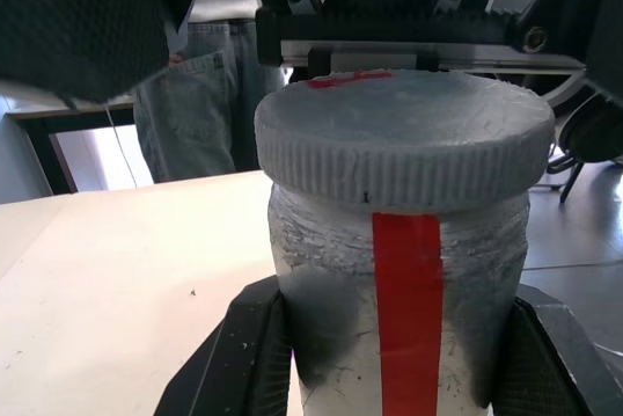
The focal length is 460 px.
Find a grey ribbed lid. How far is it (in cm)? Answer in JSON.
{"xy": [404, 137], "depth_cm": 6.0}
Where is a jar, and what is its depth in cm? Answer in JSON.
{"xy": [407, 362], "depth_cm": 7.2}
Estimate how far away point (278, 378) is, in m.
0.08
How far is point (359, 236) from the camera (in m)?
0.06
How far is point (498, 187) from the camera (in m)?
0.06
